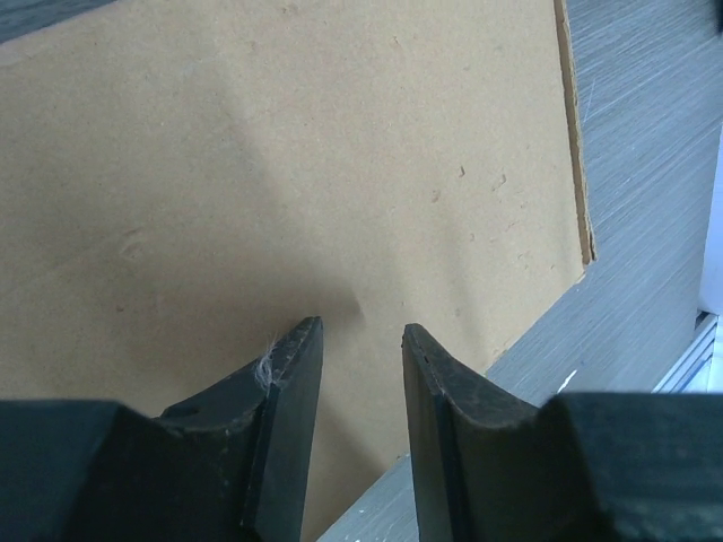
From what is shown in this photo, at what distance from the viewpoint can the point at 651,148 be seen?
1.208ft

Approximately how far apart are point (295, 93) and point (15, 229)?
0.307 ft

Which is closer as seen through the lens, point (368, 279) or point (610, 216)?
point (368, 279)

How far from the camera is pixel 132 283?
136 mm

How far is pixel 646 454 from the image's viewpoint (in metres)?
0.03

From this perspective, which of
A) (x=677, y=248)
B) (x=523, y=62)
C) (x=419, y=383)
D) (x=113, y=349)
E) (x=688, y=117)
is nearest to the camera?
(x=419, y=383)

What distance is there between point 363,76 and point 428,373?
12.1cm

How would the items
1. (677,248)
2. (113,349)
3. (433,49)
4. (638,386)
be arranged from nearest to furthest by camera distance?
(113,349)
(433,49)
(677,248)
(638,386)

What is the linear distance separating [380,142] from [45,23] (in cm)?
11.4

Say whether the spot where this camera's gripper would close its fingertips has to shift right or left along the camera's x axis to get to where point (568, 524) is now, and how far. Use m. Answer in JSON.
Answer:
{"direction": "right", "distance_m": 0.020}

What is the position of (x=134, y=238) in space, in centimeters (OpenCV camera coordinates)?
(-6.9, -1.0, 13.3)

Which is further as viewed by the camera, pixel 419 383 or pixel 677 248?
pixel 677 248

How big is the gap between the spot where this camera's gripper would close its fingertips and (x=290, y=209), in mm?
48

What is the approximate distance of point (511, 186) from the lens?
24.0cm

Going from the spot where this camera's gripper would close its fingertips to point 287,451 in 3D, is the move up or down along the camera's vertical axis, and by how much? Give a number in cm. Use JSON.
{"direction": "down", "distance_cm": 2.2}

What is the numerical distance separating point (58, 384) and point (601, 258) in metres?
0.38

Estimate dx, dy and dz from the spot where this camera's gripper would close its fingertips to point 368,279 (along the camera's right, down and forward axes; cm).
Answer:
(0.5, -1.4, 3.9)

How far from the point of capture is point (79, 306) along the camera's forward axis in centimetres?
12.9

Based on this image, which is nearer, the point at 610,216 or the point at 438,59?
the point at 438,59

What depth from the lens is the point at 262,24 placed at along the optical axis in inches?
5.60

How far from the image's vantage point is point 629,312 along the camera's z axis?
436 millimetres

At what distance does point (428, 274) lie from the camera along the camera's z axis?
0.21m

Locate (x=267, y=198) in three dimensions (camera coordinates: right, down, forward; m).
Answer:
(-0.033, -0.026, 0.155)

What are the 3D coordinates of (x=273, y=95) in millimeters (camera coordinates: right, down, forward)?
(-30, -60, 149)

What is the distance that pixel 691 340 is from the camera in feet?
1.93

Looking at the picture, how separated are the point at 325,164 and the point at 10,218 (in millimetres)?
98

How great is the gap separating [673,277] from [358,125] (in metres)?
0.47
